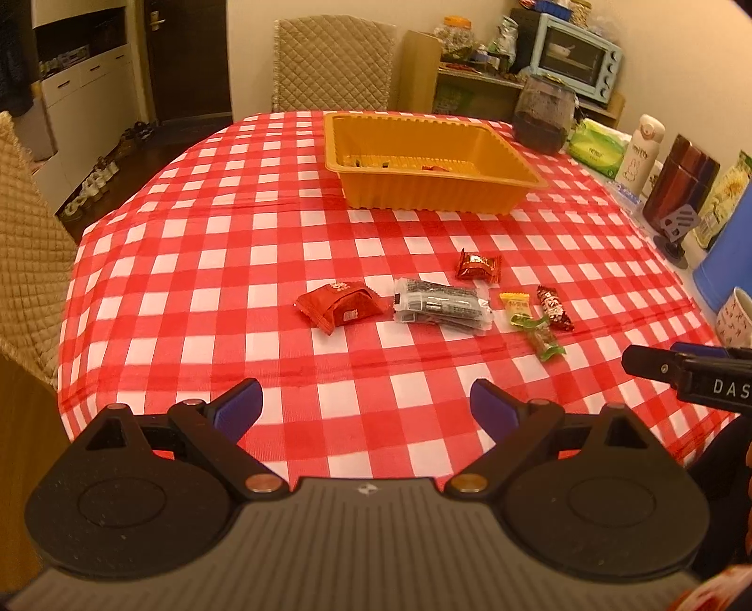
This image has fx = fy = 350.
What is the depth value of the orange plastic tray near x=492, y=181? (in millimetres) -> About 367 millimetres.
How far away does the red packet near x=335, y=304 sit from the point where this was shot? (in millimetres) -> About 280 millimetres.
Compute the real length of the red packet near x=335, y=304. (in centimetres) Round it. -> About 6 centimetres.
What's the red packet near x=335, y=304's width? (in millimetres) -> About 35 millimetres.
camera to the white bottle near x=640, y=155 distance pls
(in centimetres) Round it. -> About 50 centimetres.
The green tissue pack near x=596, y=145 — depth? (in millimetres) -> About 619 millimetres.
